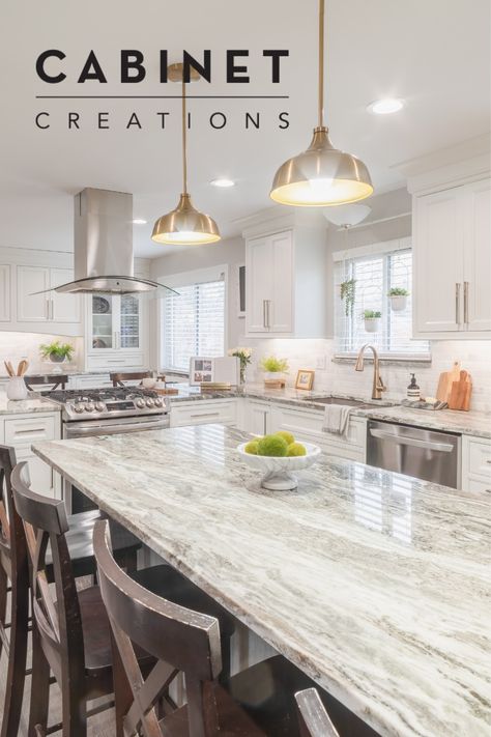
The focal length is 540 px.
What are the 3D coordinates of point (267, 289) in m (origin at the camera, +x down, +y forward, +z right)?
(-0.71, 4.86, 0.20)

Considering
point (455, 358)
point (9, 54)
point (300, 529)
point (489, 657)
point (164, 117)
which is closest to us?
point (489, 657)

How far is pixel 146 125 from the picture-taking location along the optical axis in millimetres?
2848

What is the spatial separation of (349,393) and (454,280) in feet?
4.99

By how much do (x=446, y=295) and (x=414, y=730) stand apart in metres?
2.99

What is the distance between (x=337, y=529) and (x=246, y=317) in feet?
12.9

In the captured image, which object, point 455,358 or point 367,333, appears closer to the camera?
point 455,358

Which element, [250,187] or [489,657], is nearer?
[489,657]

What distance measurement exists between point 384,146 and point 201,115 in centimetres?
114

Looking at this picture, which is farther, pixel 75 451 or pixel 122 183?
pixel 122 183

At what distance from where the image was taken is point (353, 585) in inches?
41.7

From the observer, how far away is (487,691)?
2.42 ft

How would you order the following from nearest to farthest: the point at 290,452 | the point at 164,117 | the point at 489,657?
the point at 489,657 → the point at 290,452 → the point at 164,117

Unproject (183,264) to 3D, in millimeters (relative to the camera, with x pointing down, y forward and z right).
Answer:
(-1344, 6977, -800)

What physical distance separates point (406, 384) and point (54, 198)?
10.3ft

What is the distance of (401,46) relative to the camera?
82.4 inches

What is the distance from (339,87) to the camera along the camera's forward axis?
95.4 inches

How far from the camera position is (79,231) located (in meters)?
4.07

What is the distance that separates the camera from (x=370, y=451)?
11.3ft

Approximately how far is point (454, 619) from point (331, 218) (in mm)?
3574

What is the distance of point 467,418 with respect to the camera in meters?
3.22

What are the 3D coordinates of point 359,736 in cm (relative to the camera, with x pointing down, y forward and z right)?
(73, 106, 23)

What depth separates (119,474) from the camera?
191 cm
